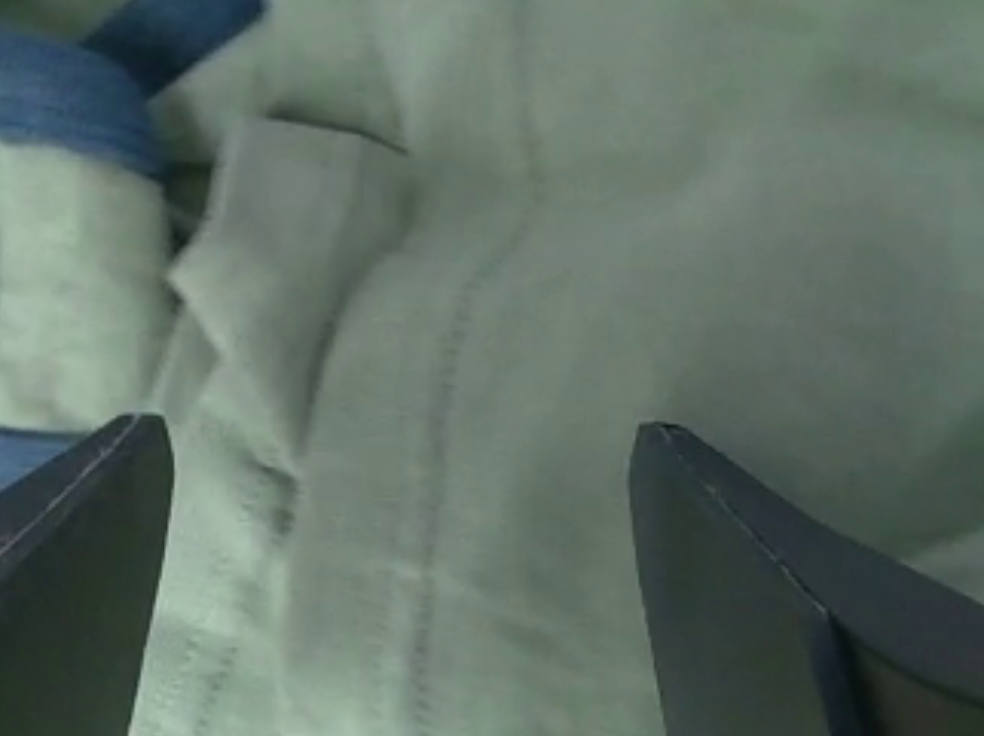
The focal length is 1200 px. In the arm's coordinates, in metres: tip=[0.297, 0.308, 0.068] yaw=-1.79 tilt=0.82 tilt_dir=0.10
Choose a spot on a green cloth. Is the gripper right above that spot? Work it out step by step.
Green cloth: at (820, 38)
Going straight down, the gripper lands at: (436, 420)
Error right in the image ≈ 0.049 m
Error up in the image ≈ 0.052 m
Image right, in the arm's axes = (cos(yaw), sin(yaw)) = (cos(-1.79), sin(-1.79)) = (-0.217, -0.976)
Image up, in the arm's axes = (-sin(yaw), cos(yaw)) = (0.976, -0.217)
Move = error right × image right + error up × image up = 0.049 × (-0.217, -0.976) + 0.052 × (0.976, -0.217) = (0.040, -0.059) m
Goal = tip + move = (0.297, 0.308) + (0.040, -0.059) = (0.337, 0.249) m
Distance to move = √(0.040² + (-0.059)²) = 0.071 m
Lined up (within 0.02 m)? 0.071 ≥ 0.02, so no
